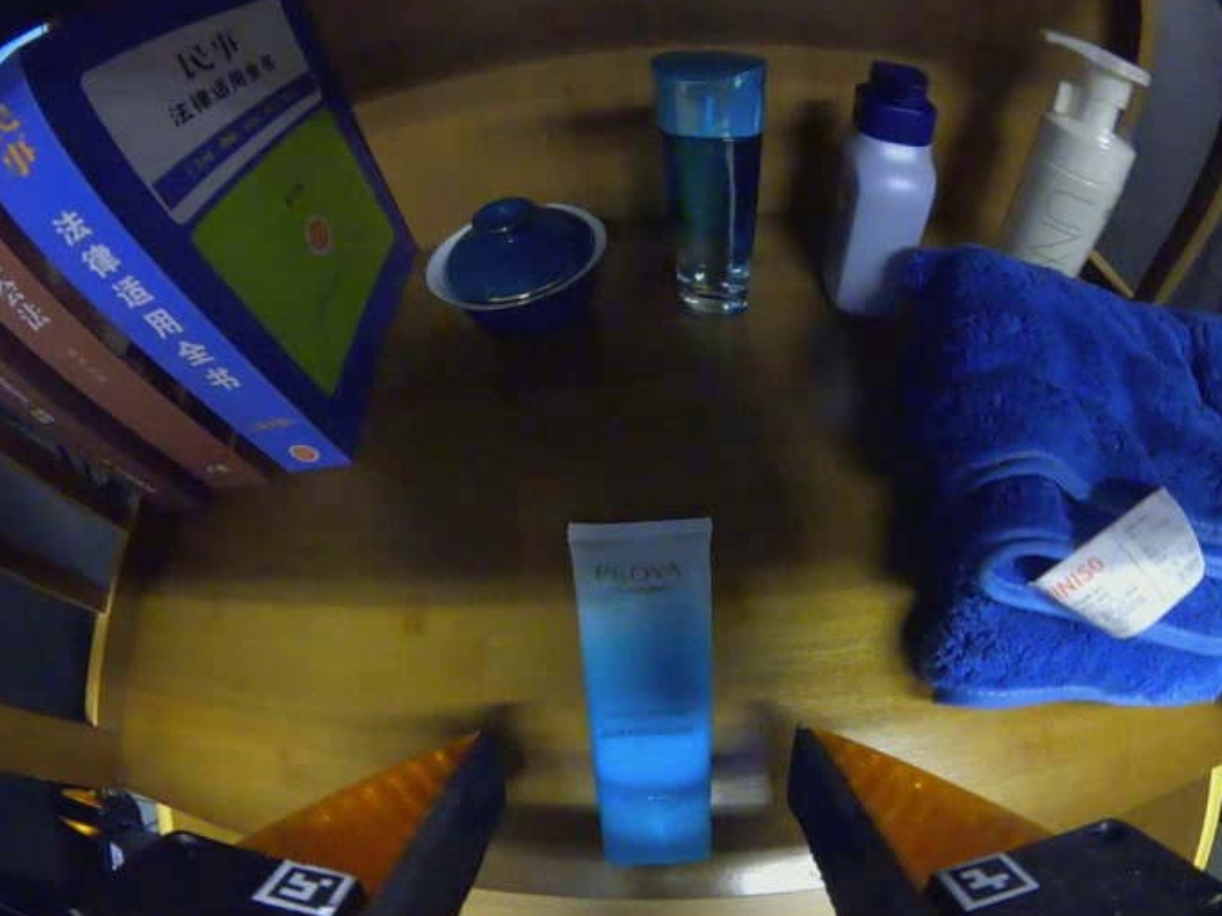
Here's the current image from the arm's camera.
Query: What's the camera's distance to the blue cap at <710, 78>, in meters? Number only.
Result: 0.132
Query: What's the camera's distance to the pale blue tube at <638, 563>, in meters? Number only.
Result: 0.197
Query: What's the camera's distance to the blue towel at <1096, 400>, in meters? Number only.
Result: 0.131
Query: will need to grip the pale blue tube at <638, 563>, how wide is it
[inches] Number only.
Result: 1.5
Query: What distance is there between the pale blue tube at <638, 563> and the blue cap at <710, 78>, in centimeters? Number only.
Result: 18.4
